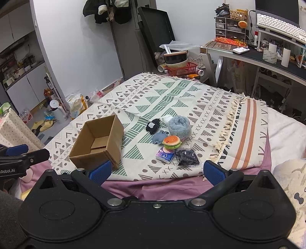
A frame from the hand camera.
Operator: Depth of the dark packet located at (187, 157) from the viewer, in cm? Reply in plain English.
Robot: The estimated depth of the dark packet located at (187, 157) from the camera is 42.8 centimetres.
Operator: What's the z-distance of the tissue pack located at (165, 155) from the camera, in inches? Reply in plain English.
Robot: The distance from the camera to the tissue pack located at (165, 155) is 18.0 inches.
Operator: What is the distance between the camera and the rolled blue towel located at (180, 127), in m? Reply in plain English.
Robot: Relative to the camera, the rolled blue towel located at (180, 127) sits at a depth of 0.476 metres.
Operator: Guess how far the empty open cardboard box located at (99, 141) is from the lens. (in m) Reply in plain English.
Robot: From the lens, the empty open cardboard box located at (99, 141) is about 0.573 metres away.
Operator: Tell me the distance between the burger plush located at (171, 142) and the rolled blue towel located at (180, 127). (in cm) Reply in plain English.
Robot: The distance separating the burger plush located at (171, 142) and the rolled blue towel located at (180, 127) is roughly 6.3 centimetres.
